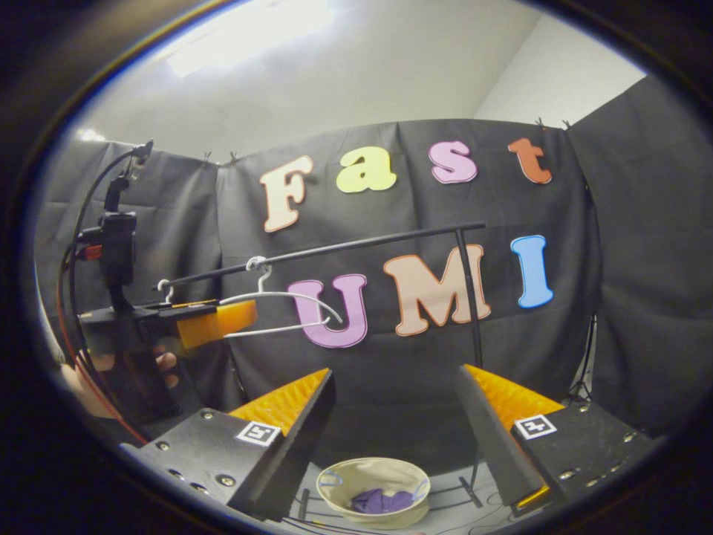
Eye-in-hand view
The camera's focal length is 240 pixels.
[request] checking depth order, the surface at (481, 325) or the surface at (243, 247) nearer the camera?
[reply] the surface at (481, 325)
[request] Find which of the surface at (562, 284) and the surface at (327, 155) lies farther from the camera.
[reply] the surface at (327, 155)
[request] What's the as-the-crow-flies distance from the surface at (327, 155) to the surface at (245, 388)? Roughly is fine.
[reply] 123 centimetres
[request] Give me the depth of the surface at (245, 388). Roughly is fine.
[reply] 88 centimetres
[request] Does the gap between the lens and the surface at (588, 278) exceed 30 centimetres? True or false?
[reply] true
